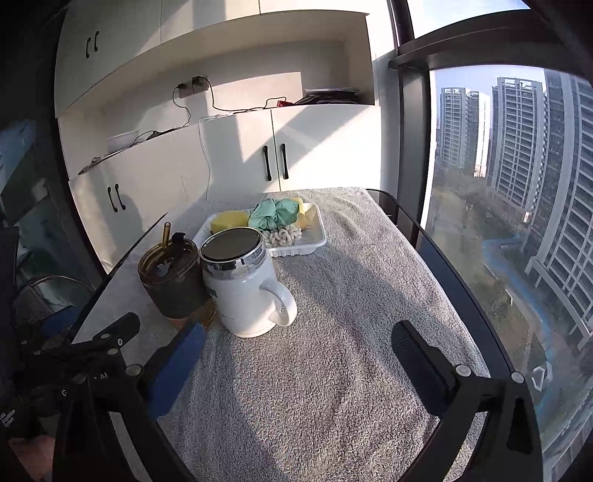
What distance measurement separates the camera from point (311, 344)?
0.869 feet

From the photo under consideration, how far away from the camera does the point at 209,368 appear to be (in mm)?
242

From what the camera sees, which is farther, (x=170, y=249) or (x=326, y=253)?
(x=326, y=253)

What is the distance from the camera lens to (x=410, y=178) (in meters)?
0.72

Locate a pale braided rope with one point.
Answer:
(283,235)

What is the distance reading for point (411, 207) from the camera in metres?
0.79

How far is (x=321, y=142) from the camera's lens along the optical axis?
71.7 cm

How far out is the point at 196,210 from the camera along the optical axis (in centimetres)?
68.5

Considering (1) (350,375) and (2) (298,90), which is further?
(2) (298,90)

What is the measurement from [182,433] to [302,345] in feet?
0.60

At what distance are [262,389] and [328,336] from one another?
10.5 cm

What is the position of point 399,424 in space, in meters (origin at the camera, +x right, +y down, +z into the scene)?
(0.103, 0.169, 0.166)

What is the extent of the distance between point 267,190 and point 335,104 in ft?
1.32

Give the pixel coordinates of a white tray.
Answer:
(315,243)

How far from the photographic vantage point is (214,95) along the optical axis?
2.961 feet

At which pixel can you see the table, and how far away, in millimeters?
(333,389), 213 millimeters

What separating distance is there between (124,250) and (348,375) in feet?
4.01

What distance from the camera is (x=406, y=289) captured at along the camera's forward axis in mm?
323

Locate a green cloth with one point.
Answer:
(275, 215)

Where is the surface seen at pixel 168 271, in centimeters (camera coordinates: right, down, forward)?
(-15.5, 1.7, 24.2)

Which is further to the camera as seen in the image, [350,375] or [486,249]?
[486,249]
